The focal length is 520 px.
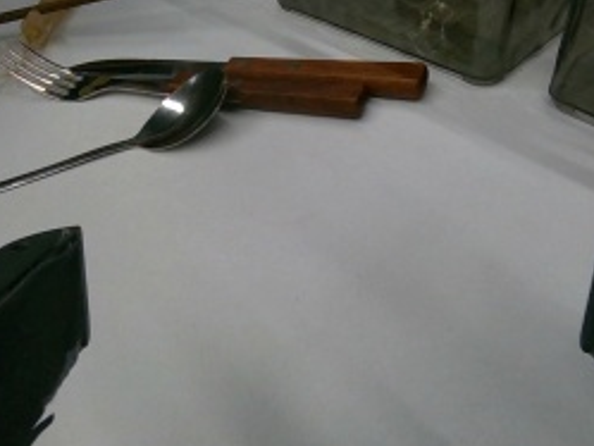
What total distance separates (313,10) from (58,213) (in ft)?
0.557

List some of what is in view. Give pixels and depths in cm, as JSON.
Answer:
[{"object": "fork", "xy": [32, 70], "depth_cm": 28.7}, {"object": "wooden-handled knife", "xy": [325, 82], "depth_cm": 22.8}, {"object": "spoon", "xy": [182, 118], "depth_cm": 22.3}]

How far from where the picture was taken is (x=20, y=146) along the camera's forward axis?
25.0cm

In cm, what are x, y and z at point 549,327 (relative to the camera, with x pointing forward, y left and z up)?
(14.8, -7.1, -2.9)

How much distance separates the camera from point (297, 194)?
0.649ft

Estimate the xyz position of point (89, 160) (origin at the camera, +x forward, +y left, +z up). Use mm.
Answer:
(233, 95, 28)

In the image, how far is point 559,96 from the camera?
0.204m

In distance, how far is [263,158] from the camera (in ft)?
0.705

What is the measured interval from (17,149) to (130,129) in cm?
5.8

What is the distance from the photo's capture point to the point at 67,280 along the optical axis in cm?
7.7

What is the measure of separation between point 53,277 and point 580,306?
14.0cm

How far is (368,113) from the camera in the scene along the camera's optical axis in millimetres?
224

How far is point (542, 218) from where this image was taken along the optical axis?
17.4 cm

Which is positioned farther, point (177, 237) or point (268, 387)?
point (177, 237)

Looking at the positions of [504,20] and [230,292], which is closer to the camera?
[230,292]

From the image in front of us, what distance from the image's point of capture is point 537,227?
171 millimetres

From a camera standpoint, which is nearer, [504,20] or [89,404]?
[89,404]

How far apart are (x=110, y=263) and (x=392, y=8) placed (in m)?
0.167
